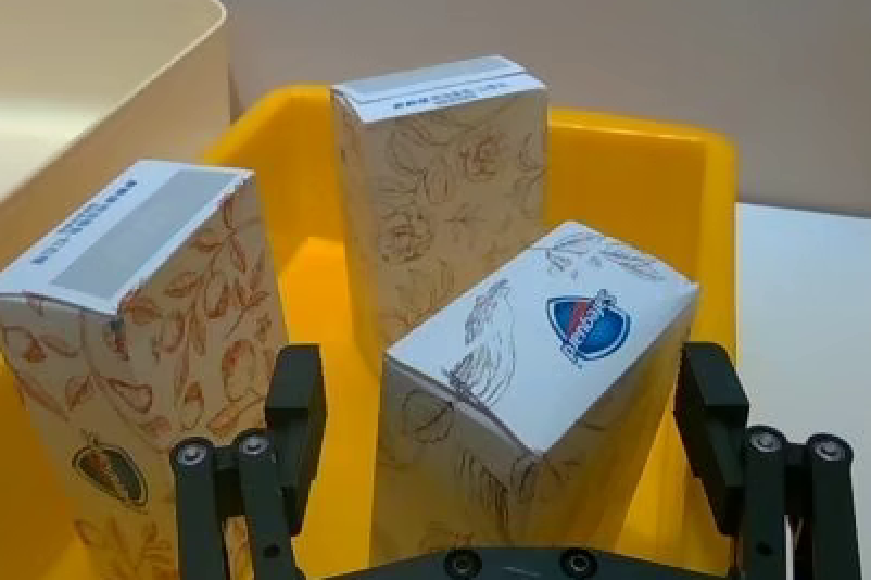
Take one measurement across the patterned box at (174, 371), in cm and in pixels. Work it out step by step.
Actual size ≈ 6.5 cm
Opposite edges: (38, 429), (283, 326)
Size in pixels = √((283 − 38)² + (429 − 326)²) = 266 px
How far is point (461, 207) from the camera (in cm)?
26.9
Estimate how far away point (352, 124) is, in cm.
25.0
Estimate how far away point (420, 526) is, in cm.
17.0
